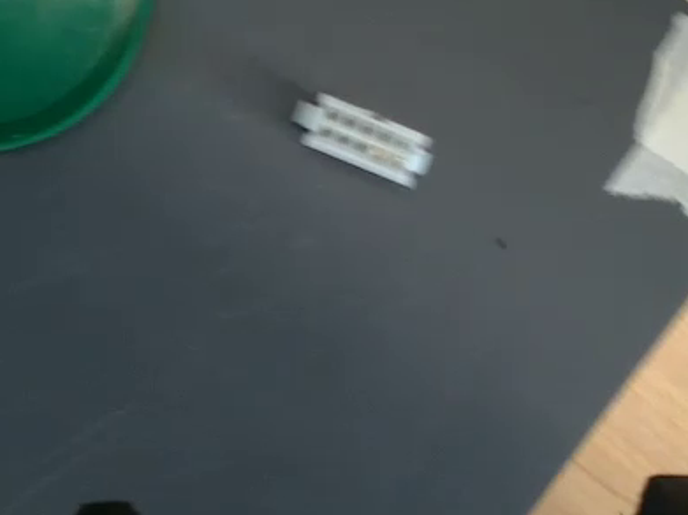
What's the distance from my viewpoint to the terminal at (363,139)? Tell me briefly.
Around 238 mm.

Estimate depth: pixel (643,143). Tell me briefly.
Maybe 261 mm.

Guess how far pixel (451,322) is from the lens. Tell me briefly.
263 mm or so.

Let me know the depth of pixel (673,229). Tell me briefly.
Estimated at 265 mm.

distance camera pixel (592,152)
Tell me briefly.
That's 260 mm.

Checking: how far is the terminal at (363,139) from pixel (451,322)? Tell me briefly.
That's roughly 54 mm.

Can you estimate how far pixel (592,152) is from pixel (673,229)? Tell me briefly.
Looks like 28 mm.

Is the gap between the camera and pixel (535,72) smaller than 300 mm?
Yep.

